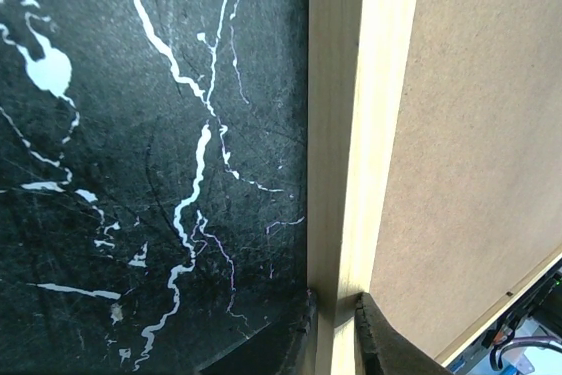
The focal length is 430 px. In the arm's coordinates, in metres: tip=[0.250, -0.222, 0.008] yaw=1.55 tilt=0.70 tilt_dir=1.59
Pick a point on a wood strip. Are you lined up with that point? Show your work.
Wood strip: pixel (359, 37)
Going straight down, the gripper lands at: (331, 296)
Error right in the image ≈ 0.005 m
Error up in the image ≈ 0.087 m
Image right, in the arm's axes = (cos(yaw), sin(yaw)) = (cos(1.55), sin(1.55)) = (0.021, 1.000)
Image up, in the arm's axes = (-sin(yaw), cos(yaw)) = (-1.000, 0.021)
Move = error right × image right + error up × image up = 0.005 × (0.021, 1.000) + 0.087 × (-1.000, 0.021) = (-0.087, 0.007) m
Goal = tip + move = (0.250, -0.222) + (-0.087, 0.007) = (0.163, -0.215) m
Distance to move = √((-0.087)² + 0.007²) = 0.087 m
Lined up (within 0.02 m)? 0.087 ≥ 0.02, so no
